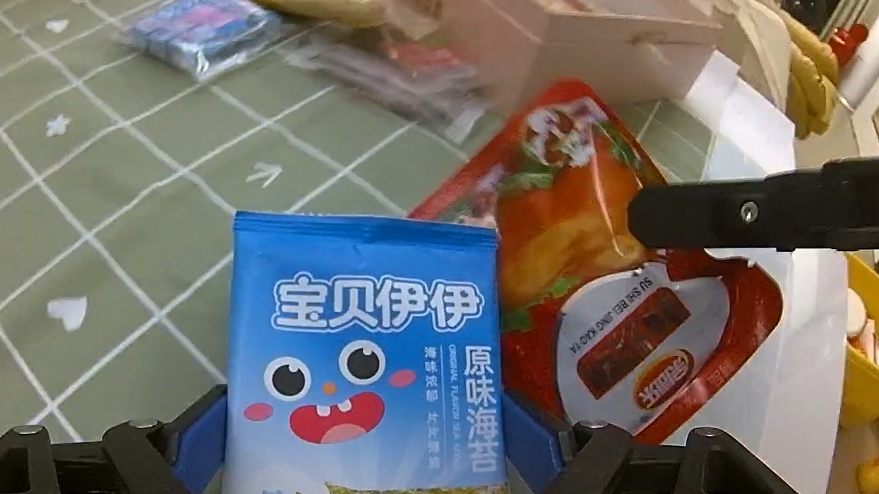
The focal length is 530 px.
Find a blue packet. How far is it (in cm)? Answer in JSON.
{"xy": [364, 426], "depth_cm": 13.3}
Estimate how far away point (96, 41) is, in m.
0.26
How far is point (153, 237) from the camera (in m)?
0.19
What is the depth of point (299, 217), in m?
0.16
